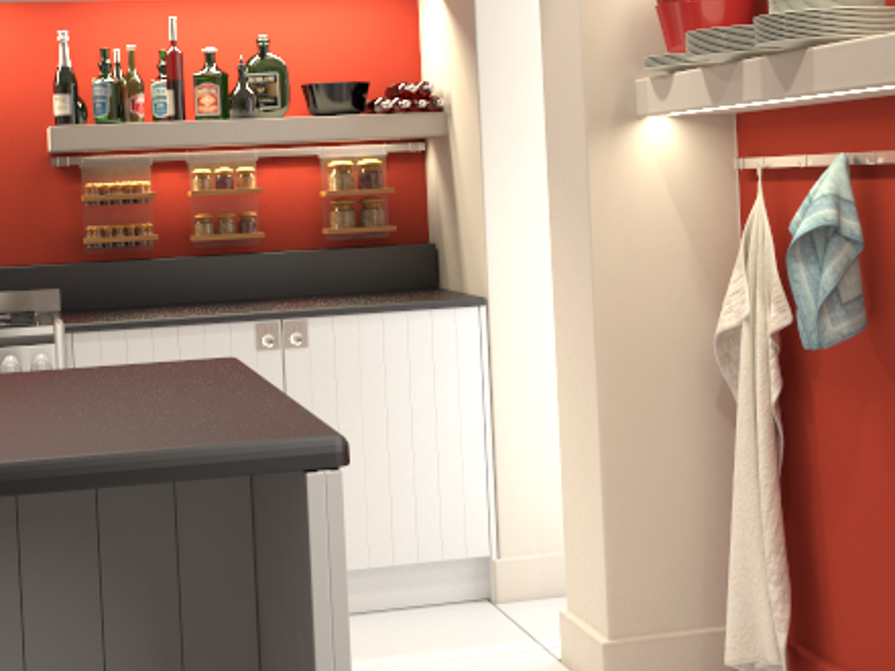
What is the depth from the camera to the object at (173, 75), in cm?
630.0
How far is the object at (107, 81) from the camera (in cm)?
617.5
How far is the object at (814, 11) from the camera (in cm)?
399.0
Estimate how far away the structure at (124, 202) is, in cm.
638.3
